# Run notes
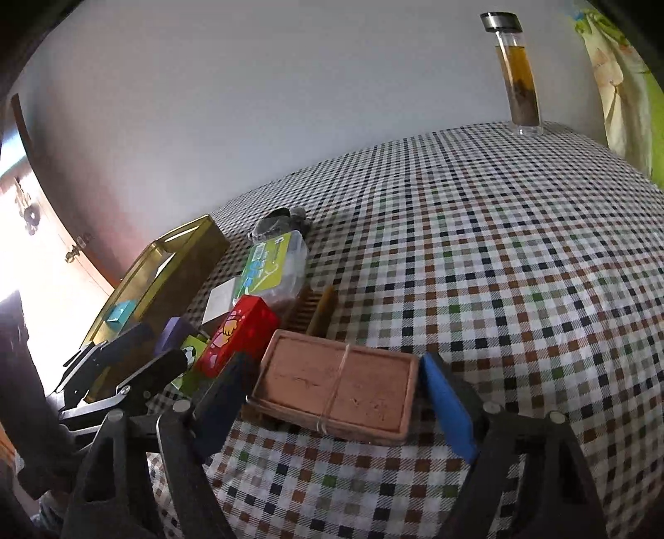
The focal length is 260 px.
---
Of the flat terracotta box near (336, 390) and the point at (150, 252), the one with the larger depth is the point at (150, 252).
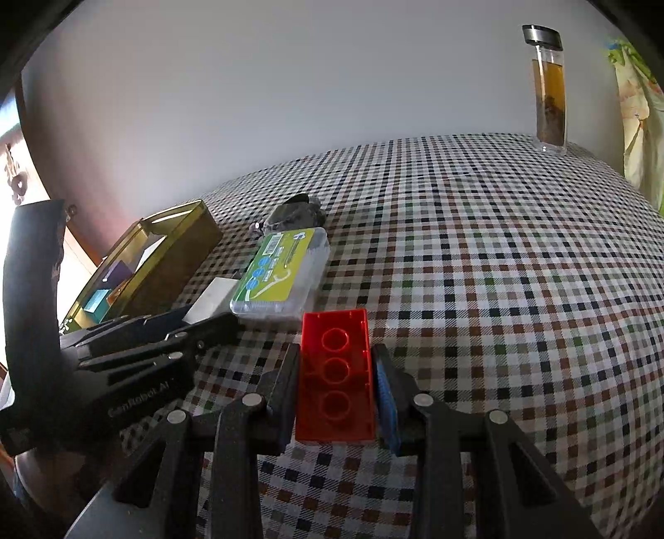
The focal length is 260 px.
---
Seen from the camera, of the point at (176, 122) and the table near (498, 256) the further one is the point at (176, 122).
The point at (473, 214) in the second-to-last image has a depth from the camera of 18.4 centimetres.
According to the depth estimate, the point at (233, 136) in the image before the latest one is 43.8 centimetres from the camera.
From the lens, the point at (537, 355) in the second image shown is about 9.8 centimetres away.
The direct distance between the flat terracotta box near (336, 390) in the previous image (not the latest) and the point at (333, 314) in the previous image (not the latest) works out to 6.9 centimetres.
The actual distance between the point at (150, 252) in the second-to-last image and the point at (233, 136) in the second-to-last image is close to 29.0 centimetres.
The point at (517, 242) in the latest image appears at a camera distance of 15.4 centimetres.
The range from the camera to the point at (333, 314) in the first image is 16.7 centimetres.
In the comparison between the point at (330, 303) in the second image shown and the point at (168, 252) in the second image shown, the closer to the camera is the point at (330, 303) in the second image shown.
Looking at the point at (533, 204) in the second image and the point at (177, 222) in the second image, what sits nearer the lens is the point at (533, 204) in the second image.
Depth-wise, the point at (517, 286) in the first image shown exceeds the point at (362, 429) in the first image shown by 3.4 centimetres.
